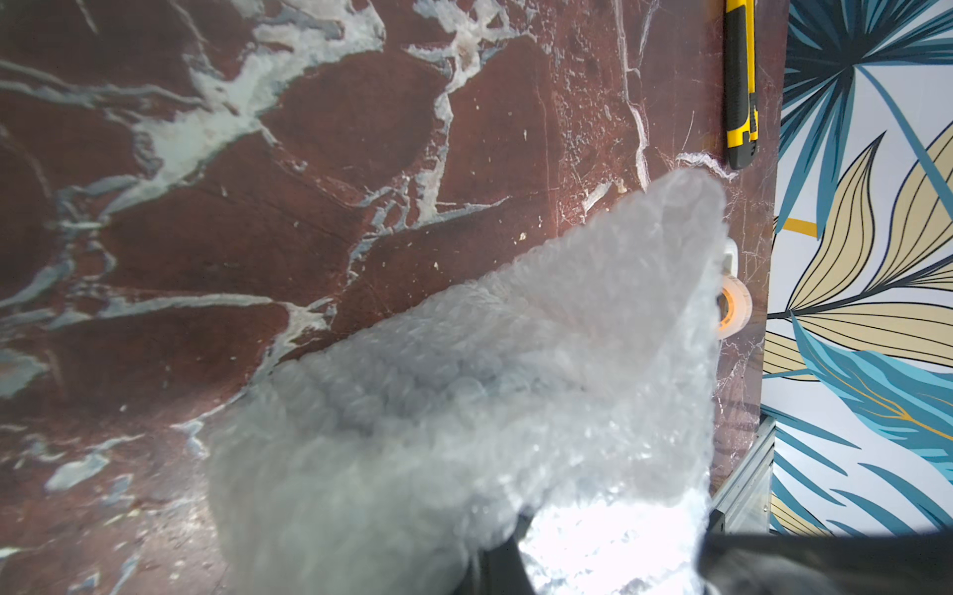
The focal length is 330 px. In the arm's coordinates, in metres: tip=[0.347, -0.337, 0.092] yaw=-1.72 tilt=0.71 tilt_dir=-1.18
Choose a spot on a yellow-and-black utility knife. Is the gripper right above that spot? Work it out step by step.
Yellow-and-black utility knife: pixel (742, 108)
Where the gripper would land: (382, 397)
Gap right in the picture ~ 0.330 m
Gap up in the picture ~ 0.180 m
Picture right, in the arm's axes = (cos(yaw), sin(yaw)) = (cos(-1.72), sin(-1.72)) = (-0.149, -0.989)
Picture up, in the arm's axes = (-sin(yaw), cos(yaw)) = (0.989, -0.149)
Move = gap right * picture right + gap up * picture up = 0.330 * (-0.149, -0.989) + 0.180 * (0.989, -0.149) = (0.129, -0.353) m
Target = tip + move = (0.347, -0.337) + (0.129, -0.353) = (0.476, -0.690) m
Length of the move = sqrt(0.129**2 + (-0.353)**2) = 0.376 m
Lined up (within 0.02 m)? 0.376 >= 0.02, so no
